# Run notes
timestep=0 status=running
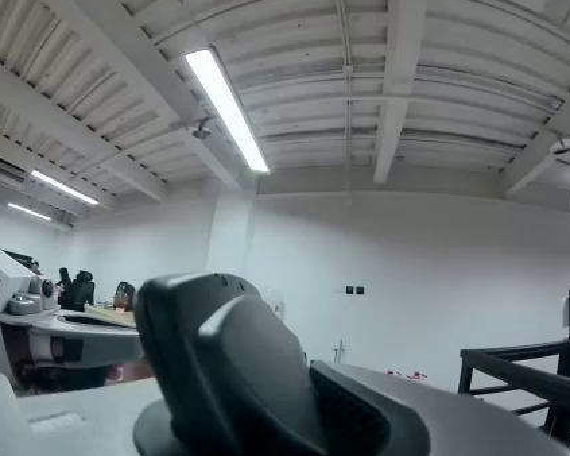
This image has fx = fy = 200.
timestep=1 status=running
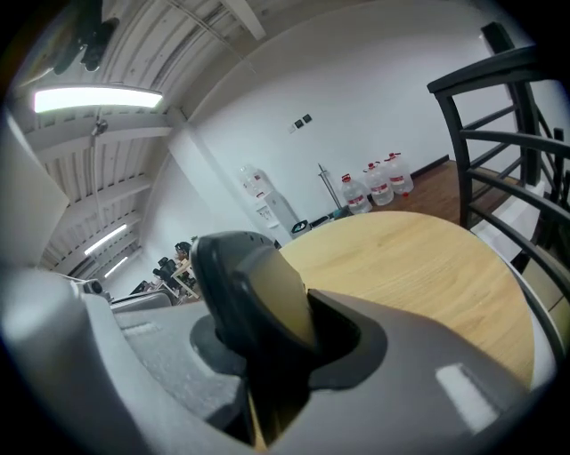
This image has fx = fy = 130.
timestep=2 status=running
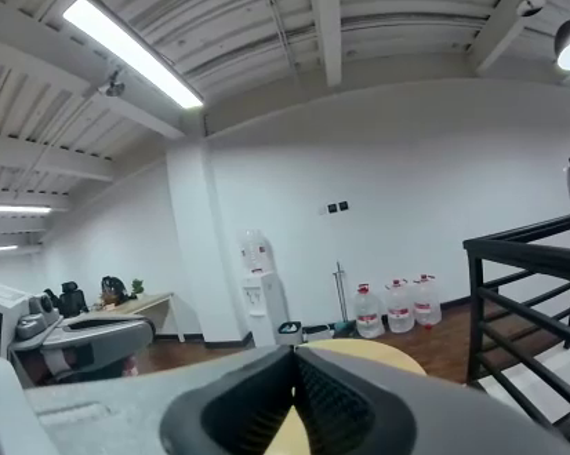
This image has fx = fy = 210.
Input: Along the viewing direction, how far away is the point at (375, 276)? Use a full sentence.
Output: The photo places the point at (375, 276) at a depth of 199cm.
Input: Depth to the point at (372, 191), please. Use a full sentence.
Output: The camera sees the point at (372, 191) at a depth of 202cm.
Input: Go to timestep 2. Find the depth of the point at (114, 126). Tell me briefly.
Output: The depth of the point at (114, 126) is 204cm.
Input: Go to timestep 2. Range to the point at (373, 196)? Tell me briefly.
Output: The point at (373, 196) appears at a camera distance of 201cm.
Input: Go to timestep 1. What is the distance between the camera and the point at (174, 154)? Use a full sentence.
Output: The point at (174, 154) has a depth from the camera of 160cm.
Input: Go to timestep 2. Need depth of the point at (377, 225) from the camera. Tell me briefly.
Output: The depth of the point at (377, 225) is 200cm.
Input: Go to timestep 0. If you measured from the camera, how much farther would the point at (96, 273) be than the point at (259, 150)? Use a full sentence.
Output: Seen from the camera, the point at (96, 273) lies further off than the point at (259, 150) by about 149cm.
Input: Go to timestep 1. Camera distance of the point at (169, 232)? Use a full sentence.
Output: From where the picture was taken, the point at (169, 232) is about 275cm away.
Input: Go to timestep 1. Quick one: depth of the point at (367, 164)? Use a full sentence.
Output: Seen from the camera, the point at (367, 164) lies at a depth of 144cm.
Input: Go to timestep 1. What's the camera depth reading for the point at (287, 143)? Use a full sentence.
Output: Looking through the camera, the point at (287, 143) is about 153cm away.
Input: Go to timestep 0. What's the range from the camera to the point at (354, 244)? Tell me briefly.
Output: The point at (354, 244) appears at a camera distance of 229cm.
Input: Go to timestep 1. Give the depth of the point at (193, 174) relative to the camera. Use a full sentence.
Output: The distance between the lens and the point at (193, 174) is 173cm.
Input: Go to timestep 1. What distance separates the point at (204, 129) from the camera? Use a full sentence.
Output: Seen from the camera, the point at (204, 129) lies at a depth of 153cm.
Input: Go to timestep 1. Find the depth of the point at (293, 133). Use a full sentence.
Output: From where the picture was taken, the point at (293, 133) is about 145cm away.
